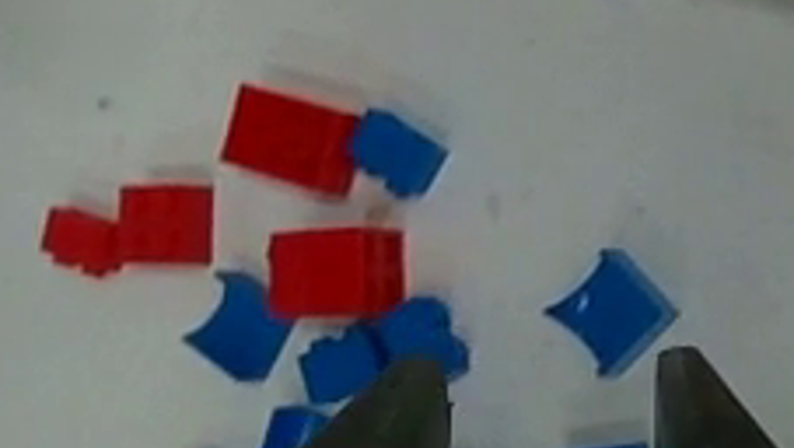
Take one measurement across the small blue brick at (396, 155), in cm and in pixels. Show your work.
True span ~ 1.7 cm
Edges: (358, 130), (434, 180)
Apparent span = sqrt((434 - 358)**2 + (180 - 130)**2) = 91 px
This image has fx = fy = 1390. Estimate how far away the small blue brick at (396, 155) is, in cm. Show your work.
Depth = focal length * true span / apparent span = 1390 * 1.7 / 91 = 26.0 cm
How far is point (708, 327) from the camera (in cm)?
23.6
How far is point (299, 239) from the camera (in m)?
0.25
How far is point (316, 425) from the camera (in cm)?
25.7
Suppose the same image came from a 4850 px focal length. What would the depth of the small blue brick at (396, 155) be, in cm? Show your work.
Depth = focal length * true span / apparent span = 4850 * 1.7 / 91 = 90.6 cm
